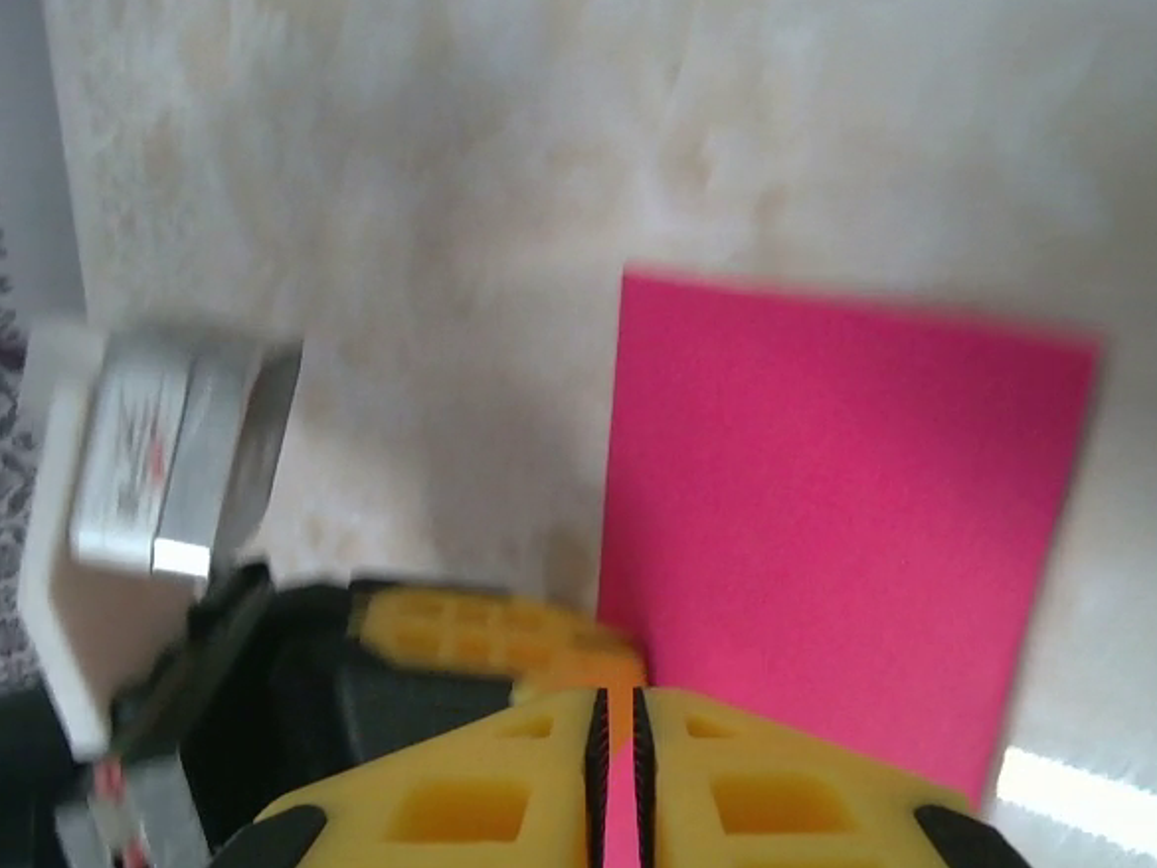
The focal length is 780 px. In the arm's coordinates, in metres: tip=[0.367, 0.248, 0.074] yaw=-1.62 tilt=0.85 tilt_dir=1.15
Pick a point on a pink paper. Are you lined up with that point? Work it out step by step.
Pink paper: pixel (839, 471)
Where the gripper would land, going straight down: (884, 587)
Gap right in the picture ≈ -0.010 m
Gap up in the picture ≈ 0.020 m
Picture right, in the arm's axes = (cos(yaw), sin(yaw)) = (cos(-1.62), sin(-1.62)) = (-0.049, -0.999)
Picture up, in the arm's axes = (-sin(yaw), cos(yaw)) = (0.999, -0.049)
Move = gap right × picture right + gap up × picture up = -0.010 × (-0.049, -0.999) + 0.020 × (0.999, -0.049) = (0.020, 0.009) m
Target = tip + move = (0.367, 0.248) + (0.020, 0.009) = (0.387, 0.257) m
Distance to move = √(0.020² + 0.009²) = 0.022 m
Lined up (within 0.02 m)? 0.022 ≥ 0.02, so no
